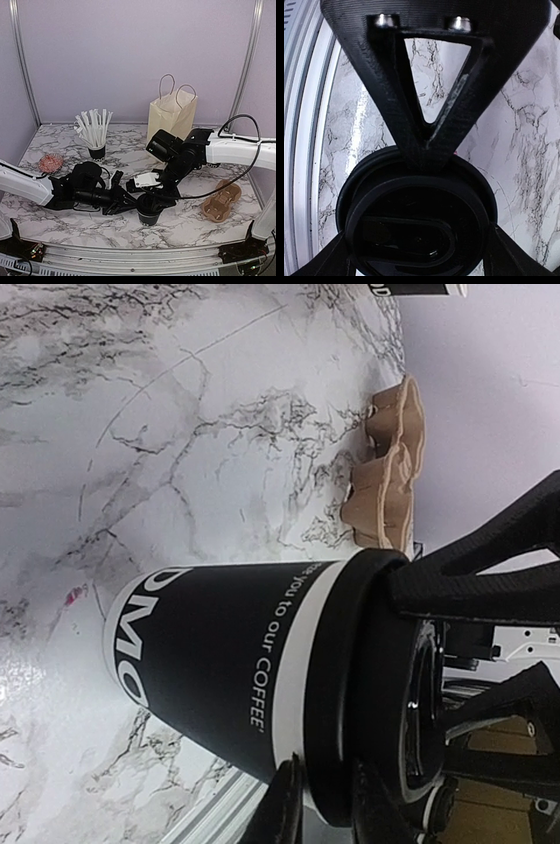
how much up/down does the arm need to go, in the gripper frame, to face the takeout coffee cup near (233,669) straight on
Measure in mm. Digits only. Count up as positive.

23

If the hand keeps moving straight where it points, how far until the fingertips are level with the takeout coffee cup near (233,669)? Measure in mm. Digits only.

17

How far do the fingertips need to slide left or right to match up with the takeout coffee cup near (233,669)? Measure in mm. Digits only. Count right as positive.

-24

